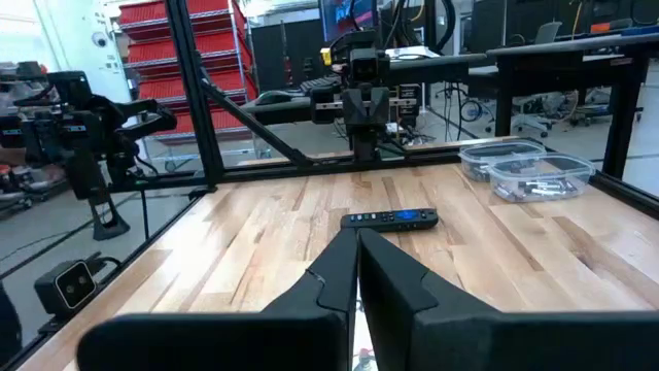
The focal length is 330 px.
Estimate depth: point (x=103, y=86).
~3.532 meters

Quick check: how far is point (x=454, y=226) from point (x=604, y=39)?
~0.912 meters

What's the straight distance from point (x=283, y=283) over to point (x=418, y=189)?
~0.336 meters

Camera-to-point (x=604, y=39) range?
~0.955 meters

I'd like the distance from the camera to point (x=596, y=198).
~0.511 meters

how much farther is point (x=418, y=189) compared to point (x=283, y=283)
~0.226 meters

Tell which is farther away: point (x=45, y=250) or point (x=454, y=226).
point (x=45, y=250)

